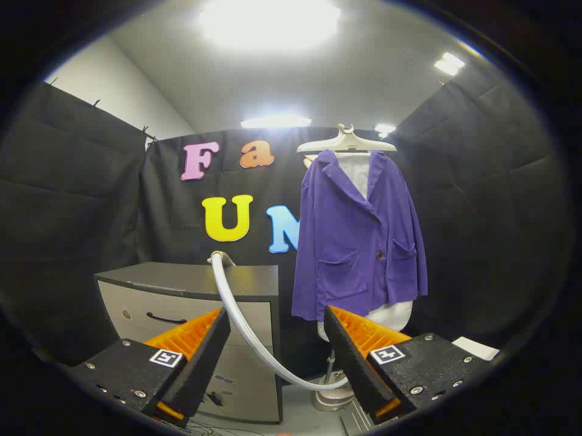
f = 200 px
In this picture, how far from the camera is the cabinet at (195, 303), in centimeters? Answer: Approximately 33.9 centimeters.
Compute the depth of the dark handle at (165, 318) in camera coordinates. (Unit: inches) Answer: Approximately 13.1 inches.
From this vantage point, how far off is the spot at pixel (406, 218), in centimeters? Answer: Approximately 57.0 centimeters.
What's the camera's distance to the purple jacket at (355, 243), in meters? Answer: Approximately 0.577 meters.
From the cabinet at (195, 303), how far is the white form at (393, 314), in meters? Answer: Approximately 0.562 meters.
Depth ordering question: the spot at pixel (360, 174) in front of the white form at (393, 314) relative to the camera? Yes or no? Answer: No.
